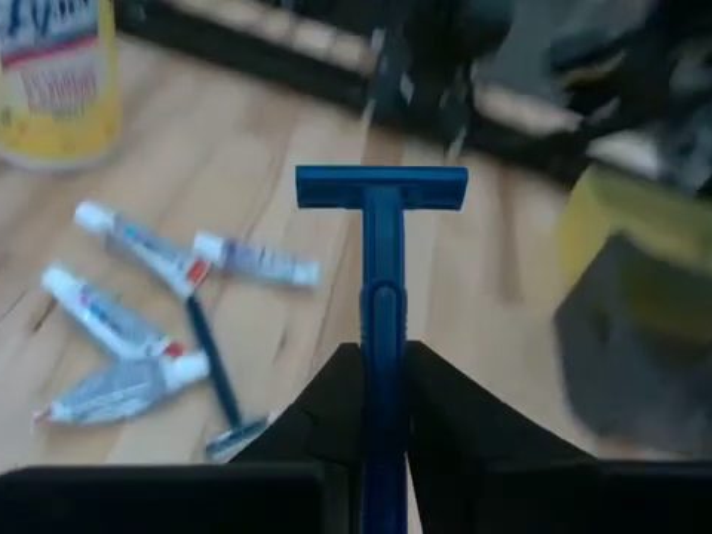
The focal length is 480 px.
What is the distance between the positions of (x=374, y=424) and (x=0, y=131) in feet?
1.30

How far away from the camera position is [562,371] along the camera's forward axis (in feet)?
1.30

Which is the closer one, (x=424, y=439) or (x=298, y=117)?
(x=424, y=439)

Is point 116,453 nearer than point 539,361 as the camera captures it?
Yes

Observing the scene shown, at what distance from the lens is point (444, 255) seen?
17.64 inches

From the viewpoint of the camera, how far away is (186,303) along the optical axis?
0.34 m

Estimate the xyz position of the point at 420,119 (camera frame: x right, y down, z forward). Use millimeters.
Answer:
(73, -168, 552)

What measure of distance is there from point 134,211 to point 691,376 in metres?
0.50

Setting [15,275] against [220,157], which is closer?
[15,275]

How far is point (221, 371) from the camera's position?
30.9 centimetres

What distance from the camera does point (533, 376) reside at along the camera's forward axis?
38.6cm

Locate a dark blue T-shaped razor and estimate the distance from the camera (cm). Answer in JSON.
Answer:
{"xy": [381, 223], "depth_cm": 10.4}

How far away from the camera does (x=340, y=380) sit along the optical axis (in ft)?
0.28

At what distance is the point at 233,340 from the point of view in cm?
33.2

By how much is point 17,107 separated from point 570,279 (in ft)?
1.59

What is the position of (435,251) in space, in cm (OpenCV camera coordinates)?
(7.3, -1.4, 44.8)

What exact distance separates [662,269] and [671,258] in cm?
1.2

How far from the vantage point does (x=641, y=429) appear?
352 millimetres
